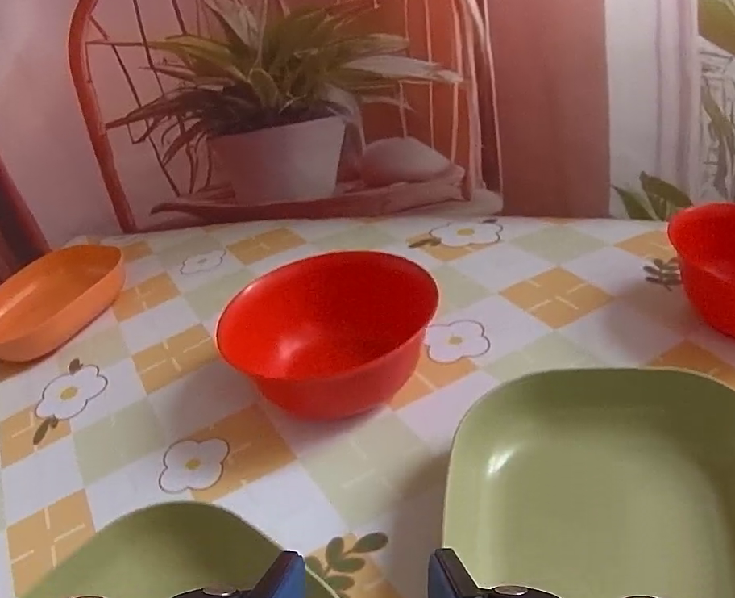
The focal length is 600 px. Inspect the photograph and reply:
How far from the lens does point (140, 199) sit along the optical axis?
65.3cm

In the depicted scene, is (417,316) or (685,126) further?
(685,126)

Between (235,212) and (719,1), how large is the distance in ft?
1.802

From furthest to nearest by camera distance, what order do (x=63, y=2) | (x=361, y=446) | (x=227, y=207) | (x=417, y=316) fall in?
(x=227, y=207)
(x=63, y=2)
(x=417, y=316)
(x=361, y=446)

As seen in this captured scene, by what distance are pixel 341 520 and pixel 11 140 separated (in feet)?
1.950

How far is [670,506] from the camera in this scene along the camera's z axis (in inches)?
8.83

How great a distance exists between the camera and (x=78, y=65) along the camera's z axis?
1.776 feet

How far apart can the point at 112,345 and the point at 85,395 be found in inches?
2.23

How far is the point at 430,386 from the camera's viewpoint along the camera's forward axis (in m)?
0.322

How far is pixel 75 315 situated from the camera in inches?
16.71

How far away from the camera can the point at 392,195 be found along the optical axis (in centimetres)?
62.1

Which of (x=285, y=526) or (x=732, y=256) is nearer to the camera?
(x=285, y=526)

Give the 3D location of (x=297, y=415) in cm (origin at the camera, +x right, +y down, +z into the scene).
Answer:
(-3.6, 5.9, 30.3)

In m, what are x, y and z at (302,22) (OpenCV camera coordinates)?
(-0.059, -0.264, 0.523)

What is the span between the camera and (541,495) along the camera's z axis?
0.794 feet

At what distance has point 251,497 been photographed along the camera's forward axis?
0.904 feet

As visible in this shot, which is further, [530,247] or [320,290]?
[530,247]

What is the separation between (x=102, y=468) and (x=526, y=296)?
0.281m

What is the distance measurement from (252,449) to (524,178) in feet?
1.374

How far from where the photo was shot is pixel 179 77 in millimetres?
558

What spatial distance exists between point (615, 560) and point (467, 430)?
8.4 centimetres

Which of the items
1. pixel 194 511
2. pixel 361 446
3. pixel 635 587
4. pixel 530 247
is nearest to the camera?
pixel 635 587

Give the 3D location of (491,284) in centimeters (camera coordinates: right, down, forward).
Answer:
(8.2, -1.1, 39.9)
